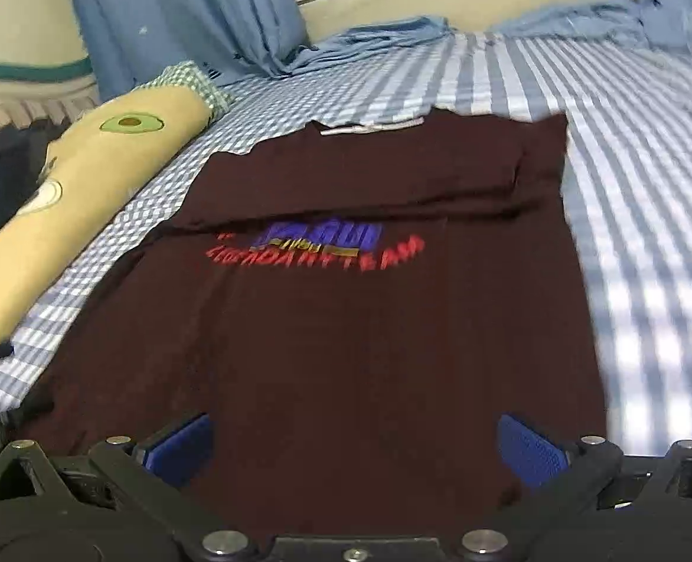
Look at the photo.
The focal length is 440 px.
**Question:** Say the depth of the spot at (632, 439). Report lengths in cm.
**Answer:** Approximately 19.6 cm

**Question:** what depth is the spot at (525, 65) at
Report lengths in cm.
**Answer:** Approximately 81.1 cm

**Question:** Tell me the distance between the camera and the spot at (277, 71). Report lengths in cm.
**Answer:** Approximately 133.2 cm

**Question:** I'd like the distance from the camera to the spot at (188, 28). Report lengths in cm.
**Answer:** Approximately 138.5 cm

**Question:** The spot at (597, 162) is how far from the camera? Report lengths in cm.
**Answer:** Approximately 43.4 cm

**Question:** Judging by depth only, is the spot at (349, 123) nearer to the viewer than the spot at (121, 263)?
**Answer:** No

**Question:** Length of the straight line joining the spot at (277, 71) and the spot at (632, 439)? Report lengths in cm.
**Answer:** Approximately 143.2 cm

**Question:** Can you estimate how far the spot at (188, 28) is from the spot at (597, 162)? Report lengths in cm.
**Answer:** Approximately 153.0 cm

